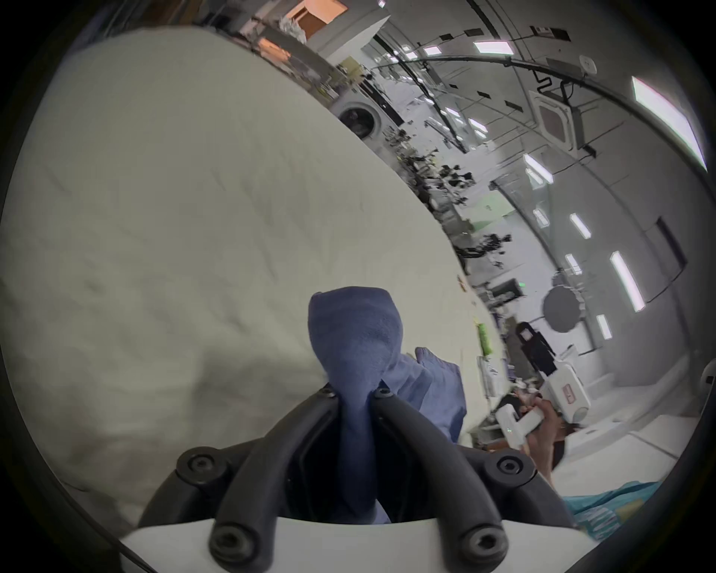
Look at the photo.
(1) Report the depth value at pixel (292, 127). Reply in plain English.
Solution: That's 37.5 cm.
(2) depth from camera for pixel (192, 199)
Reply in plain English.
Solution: Somewhere near 15.3 cm.
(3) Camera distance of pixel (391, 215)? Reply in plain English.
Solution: About 59.7 cm from the camera.
